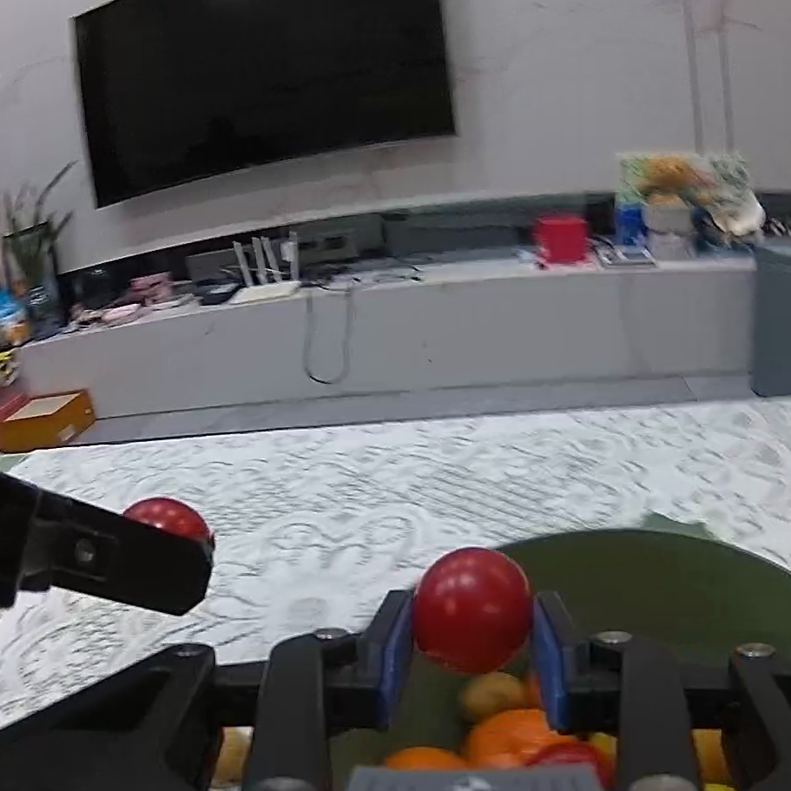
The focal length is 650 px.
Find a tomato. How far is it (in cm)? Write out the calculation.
Location: (471, 610)
Edge pixels: (471, 548), (471, 673)
Size in the image = 673 − 548 = 125 px
True size ≈ 2.8 cm
Distance from the camera = focal length × true size ÷ size in the image = 650 × 2.8 ÷ 125 = 14.6 cm
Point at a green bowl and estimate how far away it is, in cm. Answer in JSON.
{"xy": [698, 595], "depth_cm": 26.9}
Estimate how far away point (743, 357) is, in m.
1.711
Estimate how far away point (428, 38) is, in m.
1.536
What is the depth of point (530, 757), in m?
0.221
